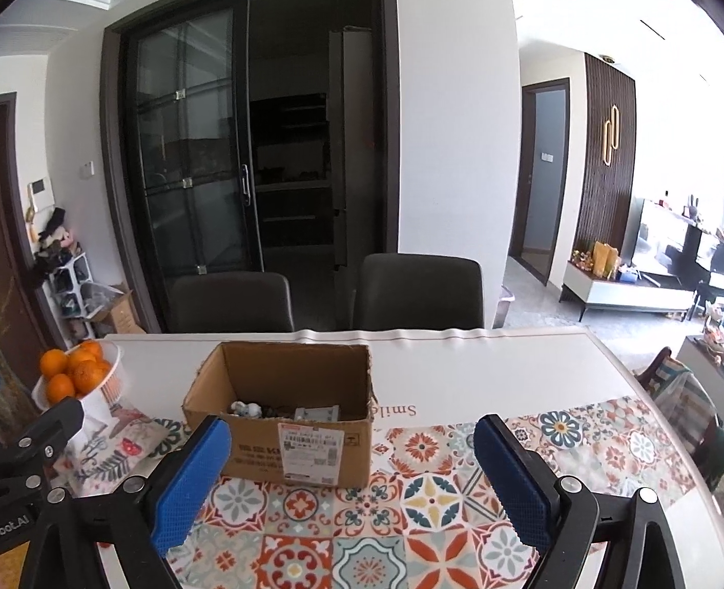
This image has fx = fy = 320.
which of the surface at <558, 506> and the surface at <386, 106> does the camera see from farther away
surface at <386, 106>
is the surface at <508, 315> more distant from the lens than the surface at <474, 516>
Yes
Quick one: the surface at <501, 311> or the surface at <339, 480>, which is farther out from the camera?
surface at <501, 311>
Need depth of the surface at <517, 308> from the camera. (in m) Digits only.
2.43
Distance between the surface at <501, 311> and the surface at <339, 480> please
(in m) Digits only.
1.87
